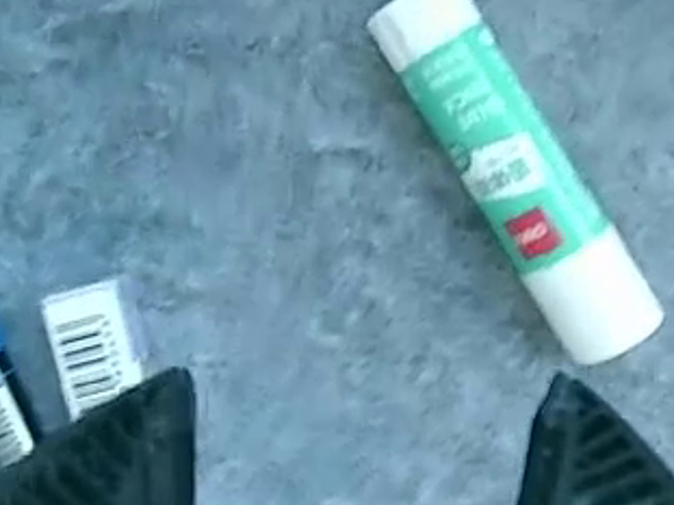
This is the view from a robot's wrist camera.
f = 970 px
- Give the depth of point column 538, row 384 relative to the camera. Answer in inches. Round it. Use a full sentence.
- The range from the camera to point column 538, row 384 is 8 in.
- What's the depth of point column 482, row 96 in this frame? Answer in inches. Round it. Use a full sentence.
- The depth of point column 482, row 96 is 8 in.
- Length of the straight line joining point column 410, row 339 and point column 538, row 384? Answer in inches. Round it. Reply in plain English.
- Straight-line distance, point column 410, row 339 to point column 538, row 384: 1 in.
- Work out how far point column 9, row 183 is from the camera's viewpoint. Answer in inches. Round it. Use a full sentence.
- The range from the camera to point column 9, row 183 is 8 in.
